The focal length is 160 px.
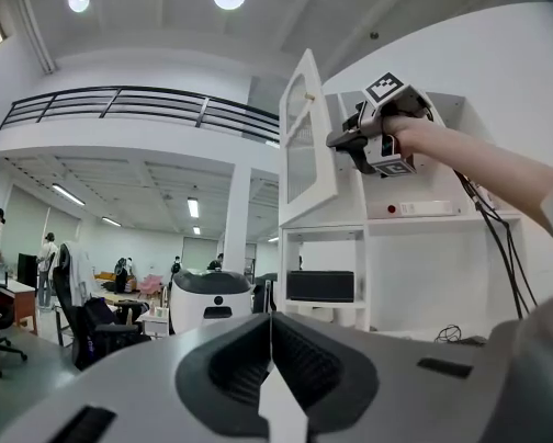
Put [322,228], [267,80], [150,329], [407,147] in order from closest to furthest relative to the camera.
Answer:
[407,147], [322,228], [150,329], [267,80]

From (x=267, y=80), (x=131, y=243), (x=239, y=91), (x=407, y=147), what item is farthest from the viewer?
(x=131, y=243)

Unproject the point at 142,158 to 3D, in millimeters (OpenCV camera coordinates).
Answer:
(-1768, -875, 1776)

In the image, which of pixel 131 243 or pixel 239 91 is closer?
pixel 239 91

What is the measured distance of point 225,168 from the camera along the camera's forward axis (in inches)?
83.71

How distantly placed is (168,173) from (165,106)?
43.06 inches

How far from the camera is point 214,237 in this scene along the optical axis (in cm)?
520.7

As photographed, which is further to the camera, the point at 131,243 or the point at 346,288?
the point at 131,243

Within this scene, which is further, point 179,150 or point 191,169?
point 191,169

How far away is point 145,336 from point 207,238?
4.436 meters

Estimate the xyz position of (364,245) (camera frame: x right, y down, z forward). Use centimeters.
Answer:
(28.3, 7.2, 49.4)

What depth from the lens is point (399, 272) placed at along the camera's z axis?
95.6cm

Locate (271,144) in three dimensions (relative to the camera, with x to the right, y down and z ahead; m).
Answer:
(-0.077, -1.313, 2.693)

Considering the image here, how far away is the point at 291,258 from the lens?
2.002 ft

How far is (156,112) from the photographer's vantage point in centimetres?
188.9

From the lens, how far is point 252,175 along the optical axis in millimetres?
2273

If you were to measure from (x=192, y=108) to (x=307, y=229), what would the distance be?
2774 mm

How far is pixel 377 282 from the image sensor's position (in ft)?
3.557

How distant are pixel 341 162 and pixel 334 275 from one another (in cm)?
50.5

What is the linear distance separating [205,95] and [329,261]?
3.061m

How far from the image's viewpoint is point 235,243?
71.26 inches

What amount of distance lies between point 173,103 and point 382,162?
3049mm

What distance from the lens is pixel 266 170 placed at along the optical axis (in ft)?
7.094
